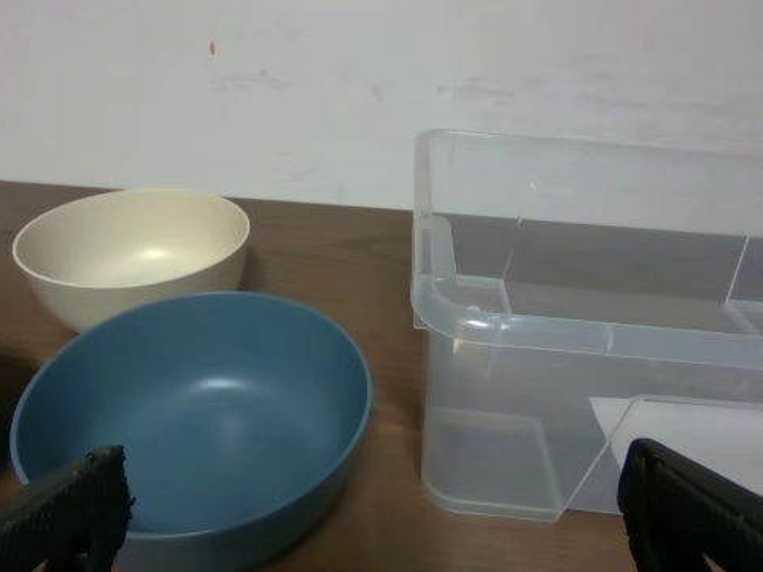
1. Hit the blue bowl at x=218, y=380 from its left side, as seen in the image: would it move toward the picture's middle?
yes
2. If you faced the camera, which of your ears, left or right, would be farther from the blue bowl at x=218, y=380?
left
3. If the container at x=641, y=285 gets towed away from the middle of the image, which side goes last, left or right?
left
